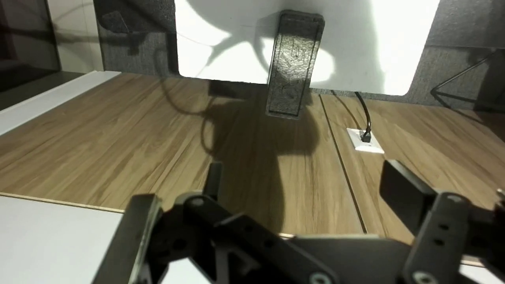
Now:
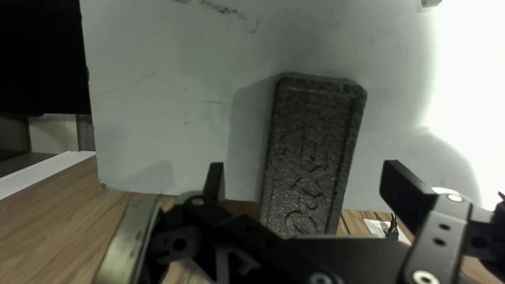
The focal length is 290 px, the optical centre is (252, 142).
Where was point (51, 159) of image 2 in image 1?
[81, 78]
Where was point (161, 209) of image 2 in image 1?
on the gripper
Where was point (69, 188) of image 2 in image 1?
[107, 100]
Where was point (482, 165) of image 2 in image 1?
[385, 63]
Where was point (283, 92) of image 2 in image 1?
[283, 21]
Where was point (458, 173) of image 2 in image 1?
[372, 68]
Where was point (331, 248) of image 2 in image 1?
on the gripper
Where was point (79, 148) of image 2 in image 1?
[104, 68]
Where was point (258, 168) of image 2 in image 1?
[268, 64]
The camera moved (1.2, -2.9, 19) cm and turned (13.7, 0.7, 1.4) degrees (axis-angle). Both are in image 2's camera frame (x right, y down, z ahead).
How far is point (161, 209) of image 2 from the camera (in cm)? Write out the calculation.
Match in image 1: it moves with the camera, so can't triangulate
Depth ≈ 10.8 cm
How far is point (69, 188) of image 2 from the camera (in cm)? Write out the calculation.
Match in image 1: (107, 100)
Lens distortion: small
Corrected for the turn = (107, 100) rotated by (-13.7, -0.7, -1.4) degrees = (103, 173)
Parallax in x = 103 - 69 = 34 px
Pixels from centre = 103 - 252 = -149 px
Depth = (focal length · move right - pixels from centre · move ahead) / parallax = (290 · 1.2 - (-149) · 19) / 34 = (348 - (-2831)) / 34 = 3179 / 34 = 93.5 cm
